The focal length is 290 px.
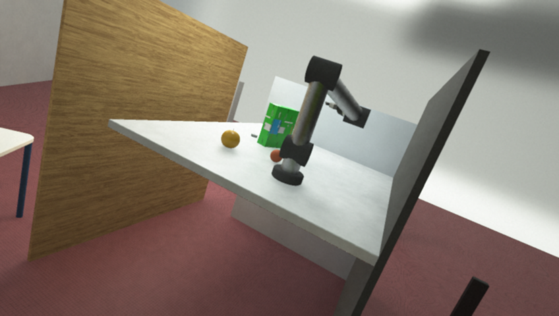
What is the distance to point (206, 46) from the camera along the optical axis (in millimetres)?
1746

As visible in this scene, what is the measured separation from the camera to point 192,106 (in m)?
1.850

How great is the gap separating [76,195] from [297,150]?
1120 millimetres

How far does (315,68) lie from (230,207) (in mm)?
1792

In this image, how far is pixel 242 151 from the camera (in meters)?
1.215

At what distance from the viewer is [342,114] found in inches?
52.52

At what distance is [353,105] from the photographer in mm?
1118

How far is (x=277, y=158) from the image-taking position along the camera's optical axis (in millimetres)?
1188

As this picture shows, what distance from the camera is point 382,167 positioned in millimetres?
1826

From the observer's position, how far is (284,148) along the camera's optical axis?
38.77 inches

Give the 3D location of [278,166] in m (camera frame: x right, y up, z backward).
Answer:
(-0.004, -0.030, -1.042)

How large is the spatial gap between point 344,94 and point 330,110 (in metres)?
0.902

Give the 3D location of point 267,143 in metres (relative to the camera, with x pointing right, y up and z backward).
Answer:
(-0.060, 0.073, -1.425)

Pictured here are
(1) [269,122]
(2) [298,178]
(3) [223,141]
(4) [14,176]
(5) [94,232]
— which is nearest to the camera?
(2) [298,178]

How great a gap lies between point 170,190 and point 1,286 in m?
0.957

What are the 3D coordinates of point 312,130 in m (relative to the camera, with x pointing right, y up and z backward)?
(0.113, 0.093, -0.976)

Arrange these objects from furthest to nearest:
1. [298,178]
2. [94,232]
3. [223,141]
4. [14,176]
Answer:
[14,176]
[94,232]
[223,141]
[298,178]

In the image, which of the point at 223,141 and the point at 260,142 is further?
the point at 260,142

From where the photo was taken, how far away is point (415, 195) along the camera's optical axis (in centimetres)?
64.8

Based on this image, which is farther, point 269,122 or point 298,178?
point 269,122

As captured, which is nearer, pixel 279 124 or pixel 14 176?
pixel 279 124

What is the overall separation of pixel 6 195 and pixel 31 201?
0.442 feet

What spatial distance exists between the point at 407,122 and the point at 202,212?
1.576 metres
